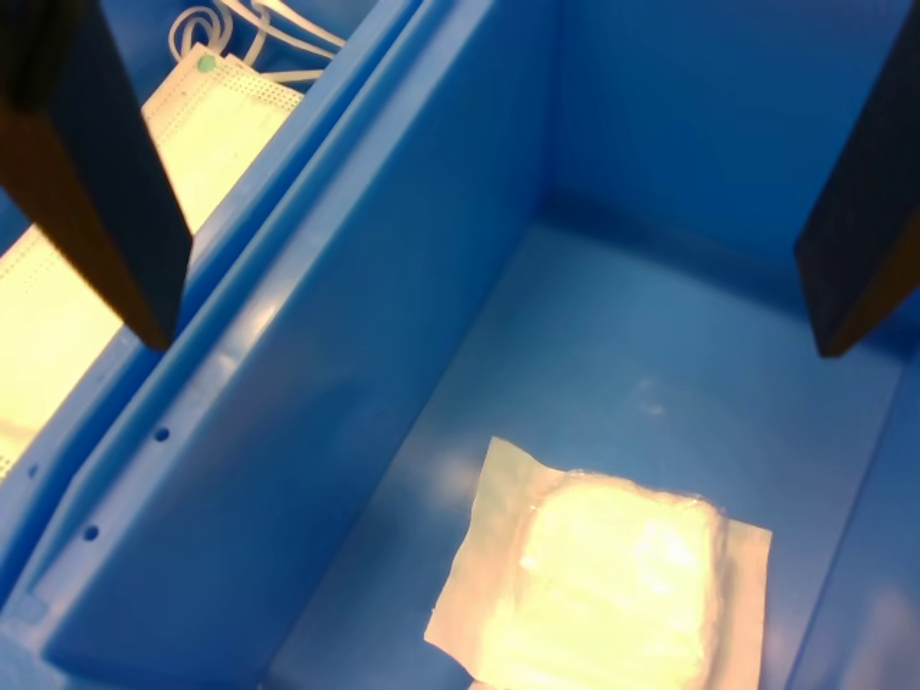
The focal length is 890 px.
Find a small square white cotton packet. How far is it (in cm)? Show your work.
Position in the image: (592, 581)
Endpoints: (457, 554), (761, 644)
Size in pixels = √((761 - 457)² + (644 - 554)²) = 317 px
True size ≈ 8.7 cm
Depth = focal length × true size / size in pixels = 890 × 8.7 / 317 = 24.4 cm
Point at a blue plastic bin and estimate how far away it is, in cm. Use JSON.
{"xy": [528, 247], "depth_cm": 31.0}
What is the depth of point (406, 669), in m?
0.251
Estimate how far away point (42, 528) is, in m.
0.156
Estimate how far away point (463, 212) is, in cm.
24.5
